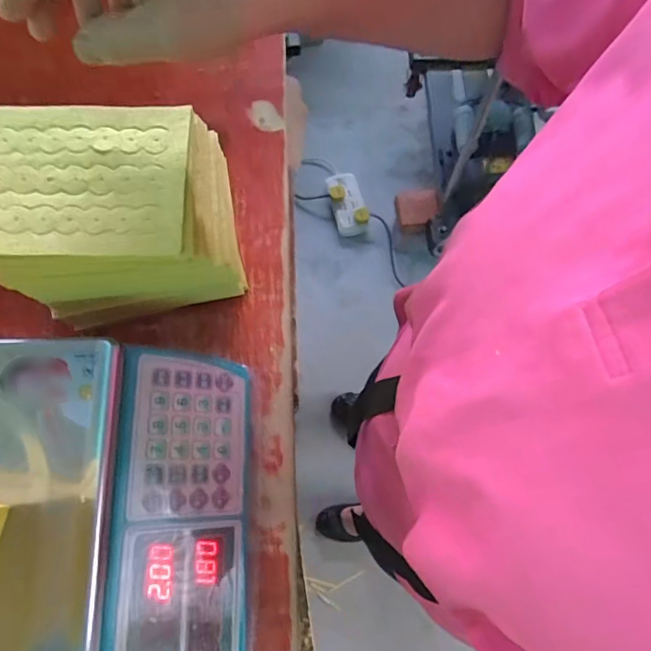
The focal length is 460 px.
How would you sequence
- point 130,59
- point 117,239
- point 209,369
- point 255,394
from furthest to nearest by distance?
point 255,394 > point 209,369 > point 117,239 > point 130,59

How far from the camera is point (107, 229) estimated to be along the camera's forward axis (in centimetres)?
30.4

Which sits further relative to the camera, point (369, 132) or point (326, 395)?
point (369, 132)

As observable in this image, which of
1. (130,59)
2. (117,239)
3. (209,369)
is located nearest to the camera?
(130,59)

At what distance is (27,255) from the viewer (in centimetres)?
29.4

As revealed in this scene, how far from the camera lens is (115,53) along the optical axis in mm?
257

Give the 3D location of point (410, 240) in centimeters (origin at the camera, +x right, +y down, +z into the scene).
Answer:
(25.1, -25.2, 141.7)

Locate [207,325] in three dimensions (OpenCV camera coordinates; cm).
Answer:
(-11.6, 0.0, 43.8)

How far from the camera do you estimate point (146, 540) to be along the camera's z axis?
12.33 inches

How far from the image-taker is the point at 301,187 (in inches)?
56.13

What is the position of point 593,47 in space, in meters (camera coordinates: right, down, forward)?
(0.151, -0.158, 0.278)

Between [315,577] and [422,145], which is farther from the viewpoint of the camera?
[422,145]

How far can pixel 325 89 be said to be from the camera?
1.339m

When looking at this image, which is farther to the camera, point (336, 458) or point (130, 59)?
point (336, 458)

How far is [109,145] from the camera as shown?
1.045 feet

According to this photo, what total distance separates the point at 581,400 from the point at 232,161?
40.4 centimetres

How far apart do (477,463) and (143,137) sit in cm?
30.0

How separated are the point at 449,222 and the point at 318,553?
0.910 m

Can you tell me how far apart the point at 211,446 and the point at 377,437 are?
0.143 m

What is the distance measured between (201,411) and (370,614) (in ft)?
3.358

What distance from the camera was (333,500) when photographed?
1.224 metres

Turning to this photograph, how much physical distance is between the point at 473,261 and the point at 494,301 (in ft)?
0.113

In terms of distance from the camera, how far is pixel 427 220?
4.147 ft
